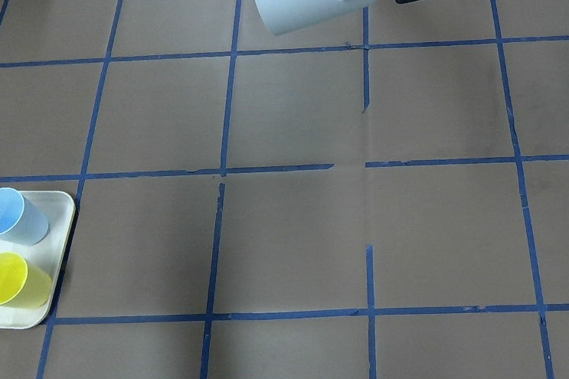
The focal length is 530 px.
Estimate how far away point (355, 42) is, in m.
0.99
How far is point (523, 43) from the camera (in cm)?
96.6
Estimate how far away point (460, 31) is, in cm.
98.5
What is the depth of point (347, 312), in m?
0.79
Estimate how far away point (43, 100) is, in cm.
98.1
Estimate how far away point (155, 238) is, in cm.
85.4
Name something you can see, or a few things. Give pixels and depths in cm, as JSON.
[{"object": "blue cup near yellow", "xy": [1, 211], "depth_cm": 83.8}, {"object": "yellow plastic cup", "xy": [4, 279], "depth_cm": 80.0}]
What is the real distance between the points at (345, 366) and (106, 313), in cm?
36.9
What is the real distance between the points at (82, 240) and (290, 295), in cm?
35.7
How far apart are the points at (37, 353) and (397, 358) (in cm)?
53.0
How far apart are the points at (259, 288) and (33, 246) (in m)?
0.38
